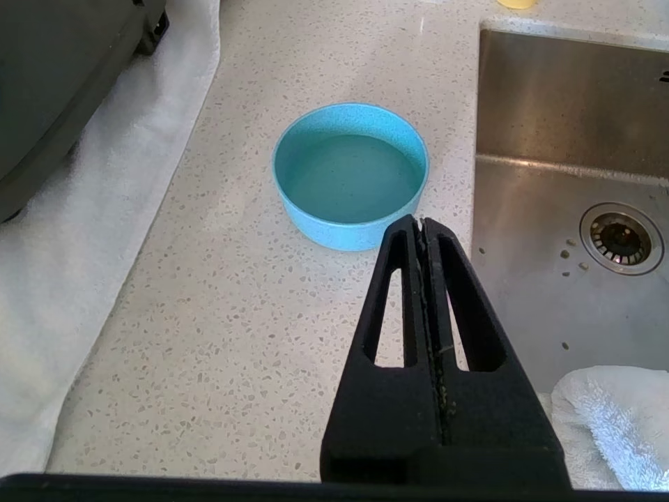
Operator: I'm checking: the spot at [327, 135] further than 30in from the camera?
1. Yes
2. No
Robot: 2.
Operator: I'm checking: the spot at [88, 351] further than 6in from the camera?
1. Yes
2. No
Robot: 1.
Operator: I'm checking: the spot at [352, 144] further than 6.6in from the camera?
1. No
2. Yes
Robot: 2.
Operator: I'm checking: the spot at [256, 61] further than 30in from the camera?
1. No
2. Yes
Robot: 1.
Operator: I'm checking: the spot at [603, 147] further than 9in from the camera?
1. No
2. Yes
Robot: 2.
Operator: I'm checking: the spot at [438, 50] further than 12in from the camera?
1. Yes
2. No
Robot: 1.
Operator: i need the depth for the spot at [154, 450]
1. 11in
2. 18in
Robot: 1.
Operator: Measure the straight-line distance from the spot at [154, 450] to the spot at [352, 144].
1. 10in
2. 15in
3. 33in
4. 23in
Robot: 1.
